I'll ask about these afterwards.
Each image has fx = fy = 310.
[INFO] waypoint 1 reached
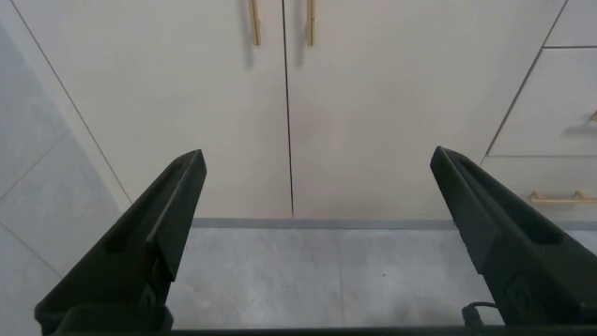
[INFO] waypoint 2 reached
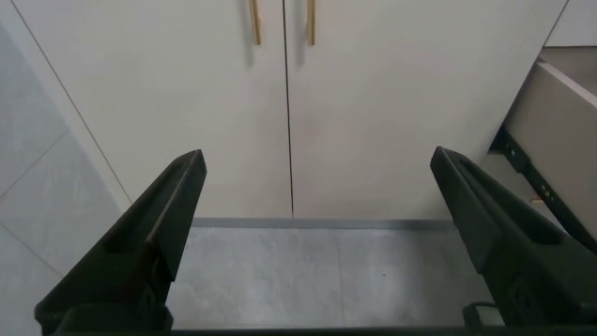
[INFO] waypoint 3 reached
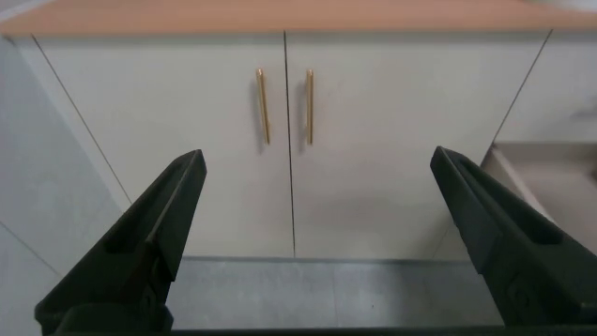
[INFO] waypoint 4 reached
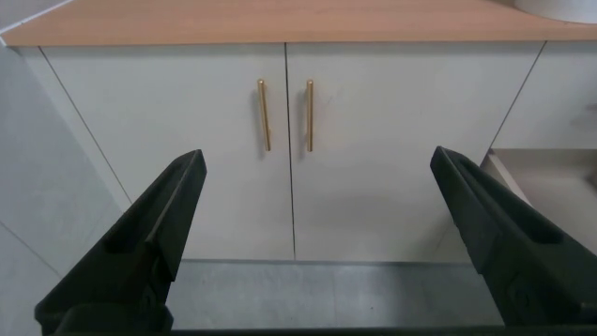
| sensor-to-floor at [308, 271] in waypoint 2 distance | 76 cm |
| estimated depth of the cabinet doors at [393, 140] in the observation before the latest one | 59 cm |
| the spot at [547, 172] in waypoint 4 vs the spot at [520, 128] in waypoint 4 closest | The spot at [520, 128] in waypoint 4 |
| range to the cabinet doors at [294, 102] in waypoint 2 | 54 cm |
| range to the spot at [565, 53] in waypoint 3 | 47 cm |
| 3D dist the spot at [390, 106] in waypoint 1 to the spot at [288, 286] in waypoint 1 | 48 cm |
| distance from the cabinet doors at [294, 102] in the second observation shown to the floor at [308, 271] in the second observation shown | 44 cm |
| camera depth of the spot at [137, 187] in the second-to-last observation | 68 cm |
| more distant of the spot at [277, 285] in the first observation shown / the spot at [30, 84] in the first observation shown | The spot at [277, 285] in the first observation shown |
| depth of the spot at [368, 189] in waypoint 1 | 69 cm |
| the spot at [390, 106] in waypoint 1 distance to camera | 54 cm |
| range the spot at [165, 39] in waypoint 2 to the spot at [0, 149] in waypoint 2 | 30 cm |
